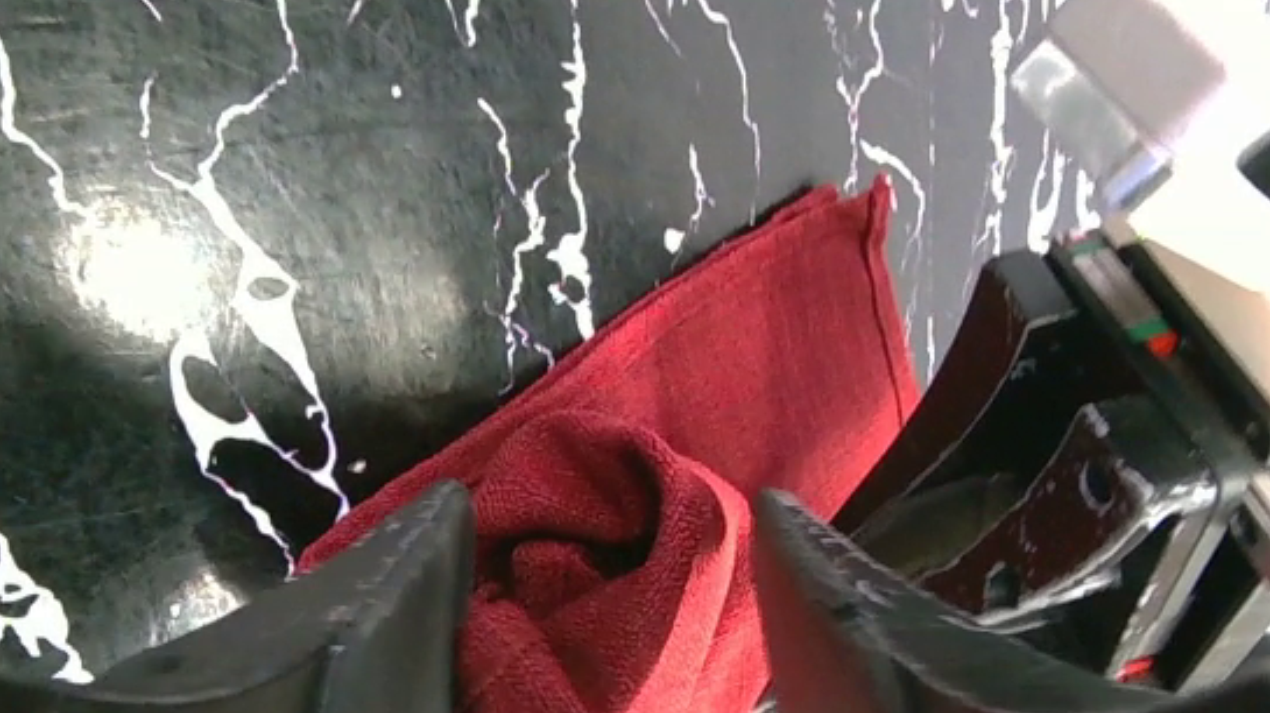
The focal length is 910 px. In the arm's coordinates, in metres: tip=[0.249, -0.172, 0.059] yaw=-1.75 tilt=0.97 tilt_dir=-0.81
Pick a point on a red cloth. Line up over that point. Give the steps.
Red cloth: at (609, 653)
Going straight down, the gripper lands at: (466, 462)
Gap right in the picture ≈ 0.003 m
Gap up in the picture ≈ -0.028 m
Picture right, in the arm's axes = (cos(yaw), sin(yaw)) = (cos(-1.75), sin(-1.75)) = (-0.178, -0.984)
Picture up, in the arm's axes = (-sin(yaw), cos(yaw)) = (0.984, -0.178)
Move = gap right × picture right + gap up × picture up = 0.003 × (-0.178, -0.984) + (-0.028) × (0.984, -0.178) = (-0.028, 0.002) m
New position = tip + move = (0.249, -0.172) + (-0.028, 0.002) = (0.221, -0.170) m
Length of the move = √((-0.028)² + 0.002²) = 0.028 m
Lined up already (within 0.02 m)? 0.028 ≥ 0.02, so no
